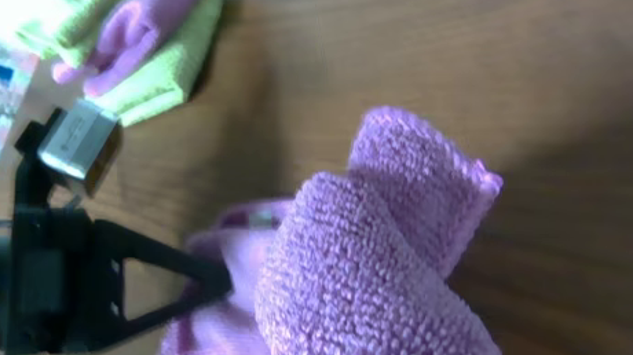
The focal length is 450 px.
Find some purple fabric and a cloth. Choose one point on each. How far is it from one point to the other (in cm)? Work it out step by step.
Purple fabric: pixel (147, 17), depth ≈ 32.0 cm
Cloth: pixel (427, 189), depth ≈ 10.1 cm
Difference in the image plane ≈ 20.3 cm
Depth difference = 32.0 − 10.1 = 21.9 cm
Distance = √(difference in the image plane² + depth difference²) = √(20.3² + 21.9²) = 29.9 cm
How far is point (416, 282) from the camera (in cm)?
8.1
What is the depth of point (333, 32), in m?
0.273
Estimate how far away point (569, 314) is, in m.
0.151
